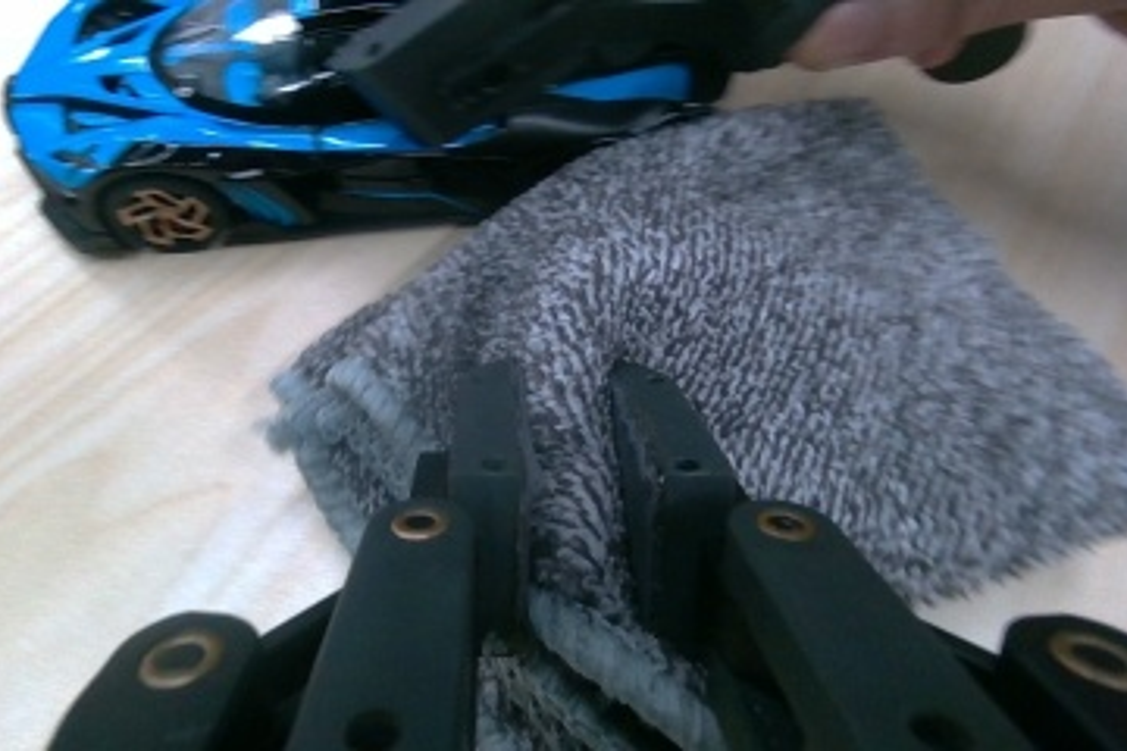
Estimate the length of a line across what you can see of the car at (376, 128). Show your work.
Real size ~ 13.0 cm
Edge pixels: (10, 128), (662, 128)
Apparent size = 662 - 10 = 652 px
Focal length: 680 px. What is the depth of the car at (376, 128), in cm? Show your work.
Distance = focal length * real size / apparent size = 680 * 13.0 / 652 = 13.6 cm
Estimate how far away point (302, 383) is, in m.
0.12
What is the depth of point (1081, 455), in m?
0.09
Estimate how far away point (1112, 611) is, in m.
0.13
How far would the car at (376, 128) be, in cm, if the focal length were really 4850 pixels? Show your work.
Distance = focal length * real size / apparent size = 4850 * 13.0 / 652 = 96.7 cm
